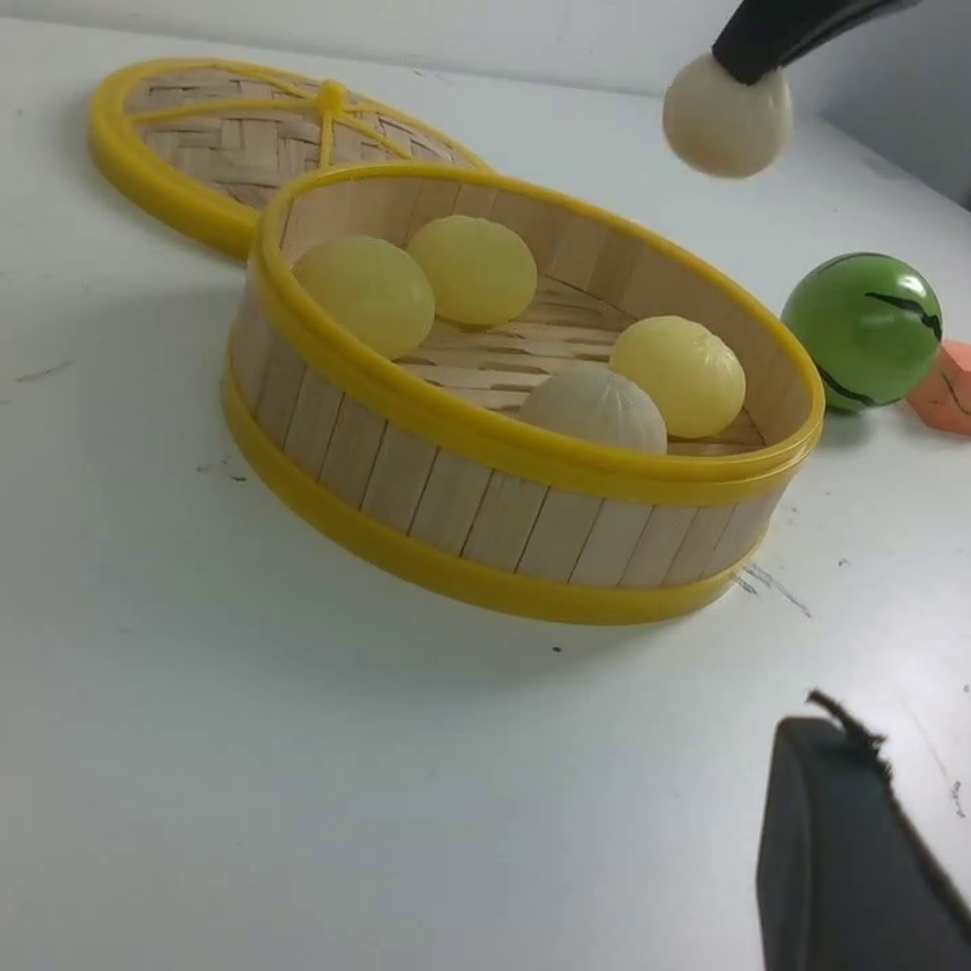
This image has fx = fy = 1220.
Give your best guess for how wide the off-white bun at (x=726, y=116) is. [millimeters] 51 mm
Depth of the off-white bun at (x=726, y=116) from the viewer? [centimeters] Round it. 49 cm
